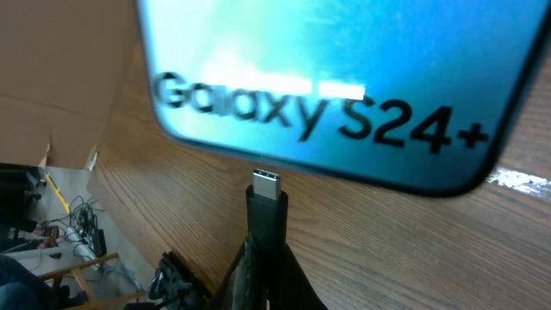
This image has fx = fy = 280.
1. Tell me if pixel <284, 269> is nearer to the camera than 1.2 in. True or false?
false
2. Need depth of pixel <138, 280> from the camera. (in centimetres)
roughly 198.2 cm
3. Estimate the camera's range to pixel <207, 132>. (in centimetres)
roughly 6.8 cm
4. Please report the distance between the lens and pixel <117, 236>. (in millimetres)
roughly 2201 mm
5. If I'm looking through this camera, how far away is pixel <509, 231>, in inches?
roughly 10.9 in
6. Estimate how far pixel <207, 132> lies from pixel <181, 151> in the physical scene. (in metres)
roughly 0.529 m
